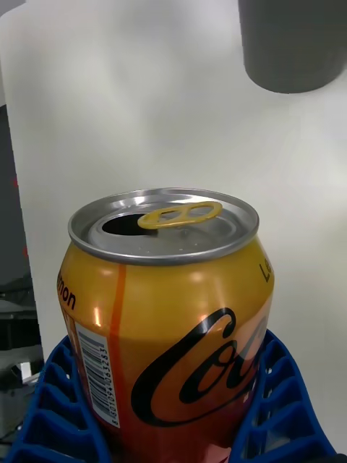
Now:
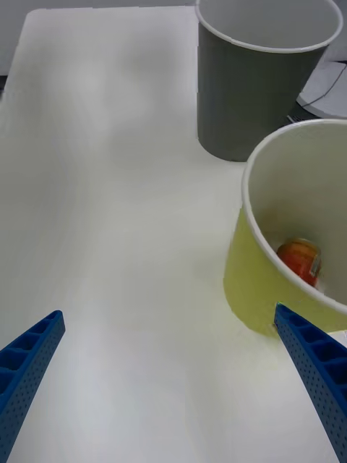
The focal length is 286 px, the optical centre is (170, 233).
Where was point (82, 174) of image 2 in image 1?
[136, 183]
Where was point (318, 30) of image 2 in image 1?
out of view
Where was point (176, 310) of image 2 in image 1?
[328, 309]
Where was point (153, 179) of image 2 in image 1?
[222, 156]
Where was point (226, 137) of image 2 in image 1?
[299, 65]
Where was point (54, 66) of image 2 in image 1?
[50, 74]
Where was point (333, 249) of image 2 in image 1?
out of view
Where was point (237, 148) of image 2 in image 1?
[315, 74]
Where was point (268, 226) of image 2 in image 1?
out of view
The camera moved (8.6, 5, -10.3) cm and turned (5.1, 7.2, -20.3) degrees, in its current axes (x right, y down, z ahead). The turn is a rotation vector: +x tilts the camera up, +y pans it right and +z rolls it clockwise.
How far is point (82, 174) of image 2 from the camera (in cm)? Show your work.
In image 1: (136, 183)
Lens distortion: small
Without the rotation = (136, 183) rotated by (-5.1, -7.2, 20.3) degrees = (116, 193)
Disparity in x = 116 - 82 = 34 px
Pixels from centre = 116 - 170 = -54 px
Depth = (focal length * move right - pixels from centre * move ahead) / disparity = (286 * 8.6 - (-54) * (-10.3)) / 34 = (2459.6 - 556.2) / 34 = 1903.4 / 34 = 56.0 cm
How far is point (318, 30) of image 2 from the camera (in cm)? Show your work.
In image 1: out of view, so can't triangulate
Depth by eye ~ 44.1 cm
